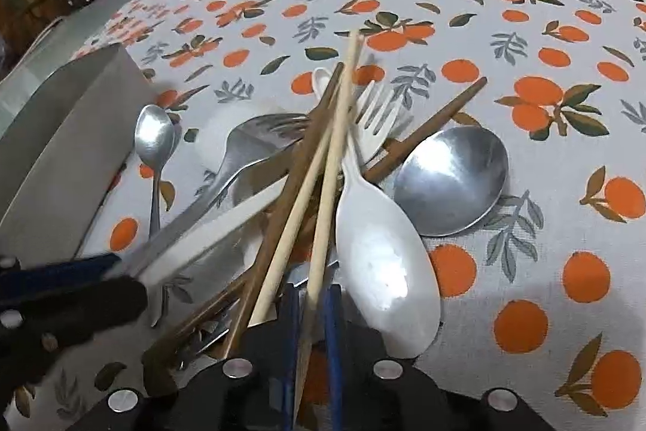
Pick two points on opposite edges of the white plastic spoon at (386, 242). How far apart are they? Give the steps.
Actual span ≈ 3.0 cm
Endpoints: (339, 271), (413, 227)
Apparent span = sqrt((413 - 339)^2 + (271 - 227)^2) = 86 px
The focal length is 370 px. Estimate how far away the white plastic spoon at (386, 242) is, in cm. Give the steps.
Depth = focal length * actual span / apparent span = 370 * 3.0 / 86 = 12.9 cm
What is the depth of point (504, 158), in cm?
12.2
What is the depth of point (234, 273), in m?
0.150
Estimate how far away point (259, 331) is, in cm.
9.6
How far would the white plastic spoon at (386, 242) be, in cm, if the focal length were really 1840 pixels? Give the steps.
Depth = focal length * actual span / apparent span = 1840 * 3.0 / 86 = 64.2 cm
